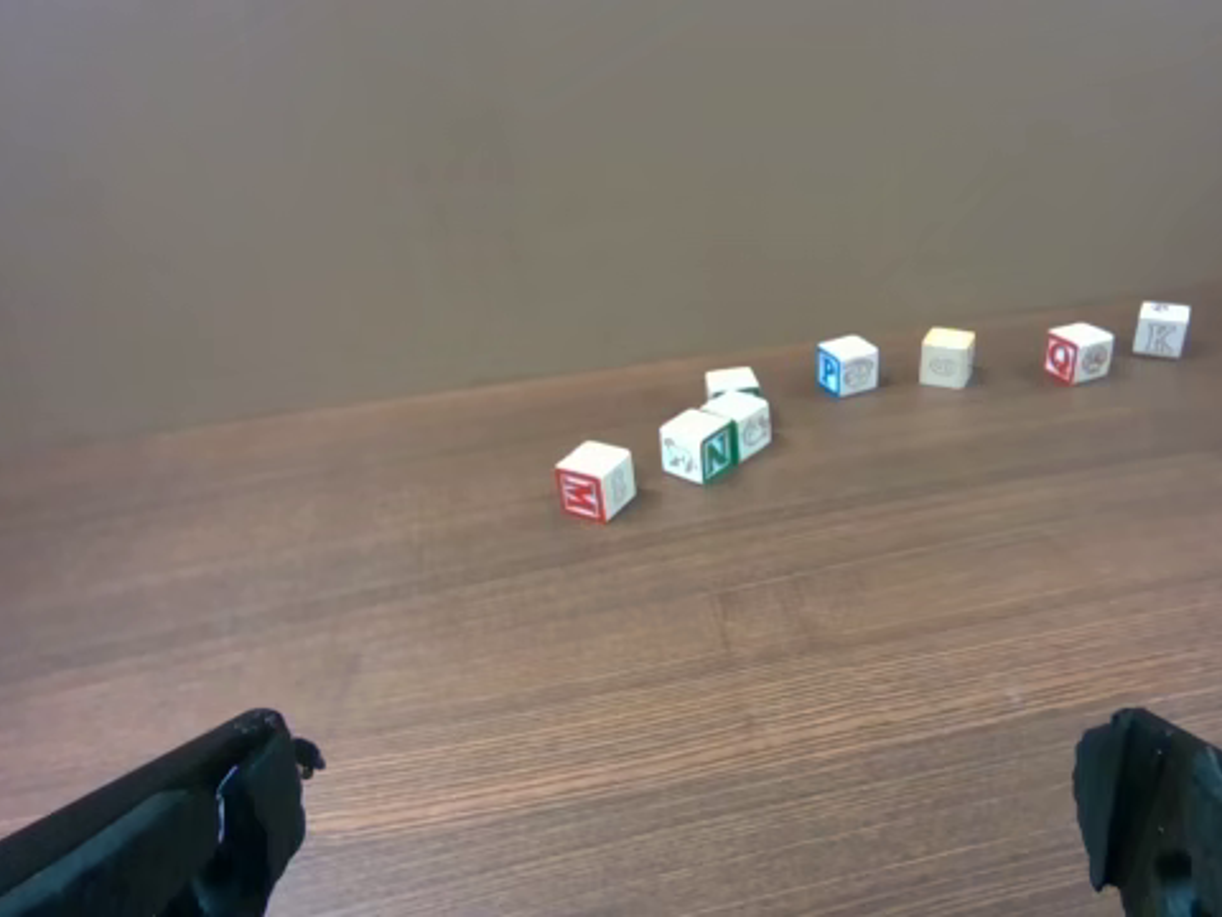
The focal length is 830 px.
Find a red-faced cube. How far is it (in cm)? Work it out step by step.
Location: (1078, 352)
Opposite edges: (1045, 354), (1111, 354)
Apparent size = 1111 - 1045 = 66 px
Actual size ≈ 4.1 cm
Depth = focal length · actual size / apparent size = 830 · 4.1 / 66 = 51.6 cm
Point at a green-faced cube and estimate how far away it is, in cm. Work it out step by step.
Location: (698, 441)
Opposite edges: (694, 410), (703, 483)
Apparent size = √((703 - 694)² + (483 - 410)²) = 74 px
Actual size ≈ 4.2 cm
Depth = focal length · actual size / apparent size = 830 · 4.2 / 74 = 47.1 cm
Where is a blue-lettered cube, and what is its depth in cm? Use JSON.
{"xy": [846, 357], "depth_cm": 54.0}
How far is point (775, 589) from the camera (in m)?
0.386
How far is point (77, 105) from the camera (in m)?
0.480
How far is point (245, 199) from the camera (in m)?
0.521
